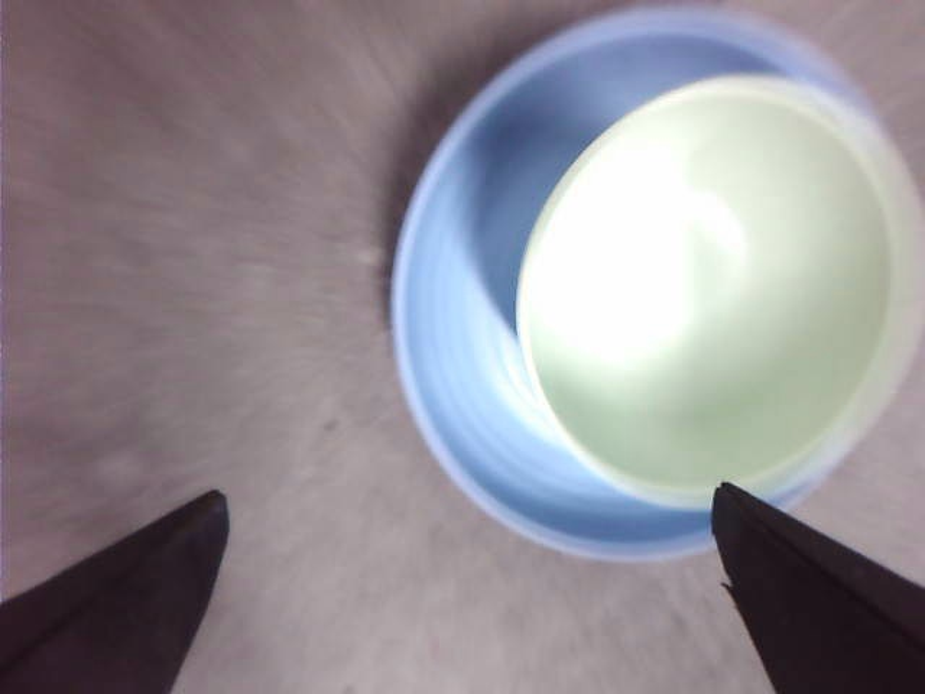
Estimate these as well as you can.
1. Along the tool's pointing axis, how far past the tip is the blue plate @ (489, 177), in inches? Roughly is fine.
About 6 in along the axis.
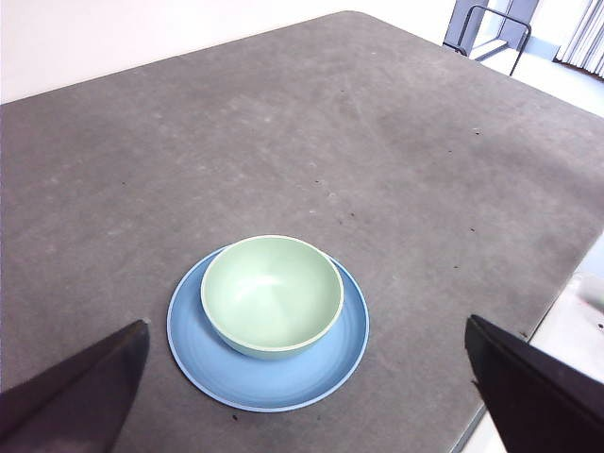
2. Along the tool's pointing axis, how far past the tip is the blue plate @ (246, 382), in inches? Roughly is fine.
About 9 in along the axis.
